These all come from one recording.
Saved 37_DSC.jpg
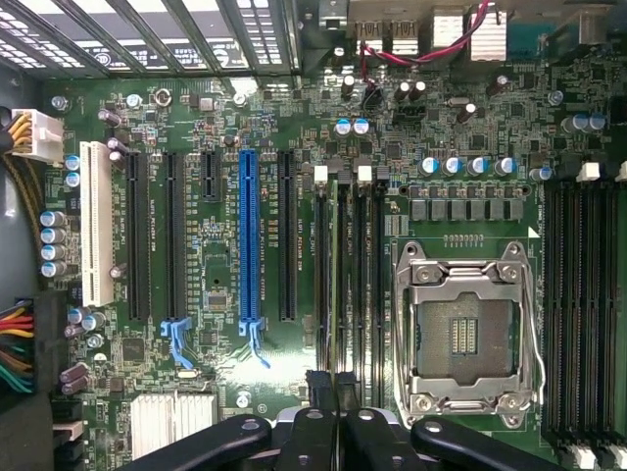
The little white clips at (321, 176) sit 19.4 cm from the camera.
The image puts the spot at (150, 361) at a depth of 21.6 cm.
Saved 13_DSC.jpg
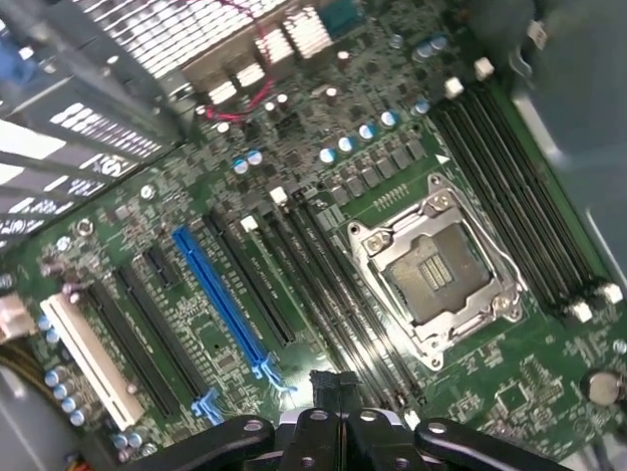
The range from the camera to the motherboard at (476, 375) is 24.1 cm.
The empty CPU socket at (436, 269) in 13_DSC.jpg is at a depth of 23.7 cm.
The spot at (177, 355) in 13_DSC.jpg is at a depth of 23.5 cm.
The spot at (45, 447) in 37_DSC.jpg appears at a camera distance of 18.9 cm.
